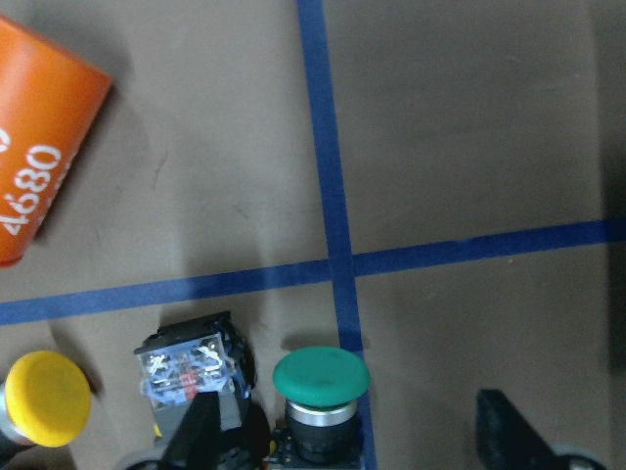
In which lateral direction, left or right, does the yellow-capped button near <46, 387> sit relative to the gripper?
left

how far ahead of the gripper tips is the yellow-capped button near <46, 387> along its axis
about 17 mm

